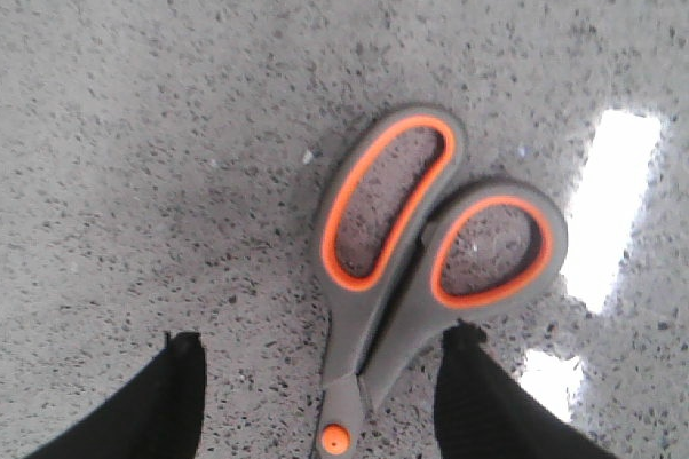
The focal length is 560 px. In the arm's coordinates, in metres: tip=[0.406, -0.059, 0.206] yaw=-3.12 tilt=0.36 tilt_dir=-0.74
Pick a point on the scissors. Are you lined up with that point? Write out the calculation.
Scissors: at (387, 311)
Where the gripper would land: (380, 285)
Offset right in the image ≈ 0.003 m
Offset up in the image ≈ -0.010 m
Image right, in the arm's axes = (cos(yaw), sin(yaw)) = (cos(-3.12), sin(-3.12)) = (-1.000, -0.022)
Image up, in the arm's axes = (-sin(yaw), cos(yaw)) = (0.022, -1.000)
Move = offset right × image right + offset up × image up = 0.003 × (-1.000, -0.022) + (-0.010) × (0.022, -1.000) = (-0.003, 0.010) m
Target = tip + move = (0.406, -0.059) + (-0.003, 0.010) = (0.403, -0.049) m
Distance to move = √((-0.003)² + 0.010²) = 0.010 m
Lined up (within 0.02 m)? 0.010 < 0.02, so yes
